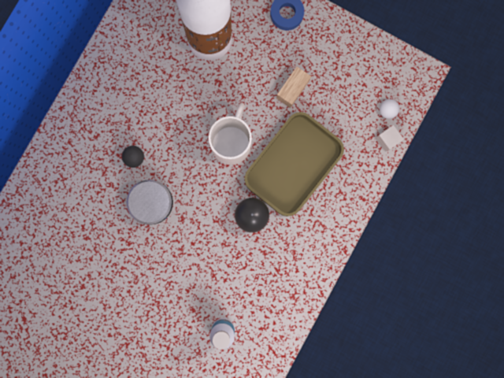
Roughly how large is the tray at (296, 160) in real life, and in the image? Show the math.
Actual size ≈ 18.4 cm
Endpoints: (264, 201), (324, 126)
Size in the image = √((324 - 264)² + (201 - 126)²) = 96 px
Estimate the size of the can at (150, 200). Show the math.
Actual size ≈ 8.3 cm
Endpoints: (150, 179), (150, 224)
Size in the image = 224 - 179 = 45 px
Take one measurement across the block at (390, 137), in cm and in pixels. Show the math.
Actual size ≈ 4.1 cm
Endpoints: (380, 145), (398, 132)
Size in the image = √((398 - 380)² + (145 - 132)²) = 22 px
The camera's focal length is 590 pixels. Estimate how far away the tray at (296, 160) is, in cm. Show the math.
Distance from the camera = focal length × actual size / size in the image = 590 × 18.4 / 96 = 113.1 cm
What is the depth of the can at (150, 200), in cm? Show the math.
Distance from the camera = focal length × actual size / size in the image = 590 × 8.3 / 45 = 108.8 cm
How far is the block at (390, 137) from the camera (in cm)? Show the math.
Distance from the camera = focal length × actual size / size in the image = 590 × 4.1 / 22 = 110.0 cm
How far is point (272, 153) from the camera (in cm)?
115.6
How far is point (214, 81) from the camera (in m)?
1.167
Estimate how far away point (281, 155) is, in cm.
115.6
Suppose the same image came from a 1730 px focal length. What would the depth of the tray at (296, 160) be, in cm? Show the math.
Distance from the camera = focal length × actual size / size in the image = 1730 × 18.4 / 96 = 331.6 cm
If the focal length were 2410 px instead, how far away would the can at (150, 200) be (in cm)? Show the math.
Distance from the camera = focal length × actual size / size in the image = 2410 × 8.3 / 45 = 444.5 cm
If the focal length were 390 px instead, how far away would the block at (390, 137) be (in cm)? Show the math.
Distance from the camera = focal length × actual size / size in the image = 390 × 4.1 / 22 = 72.7 cm
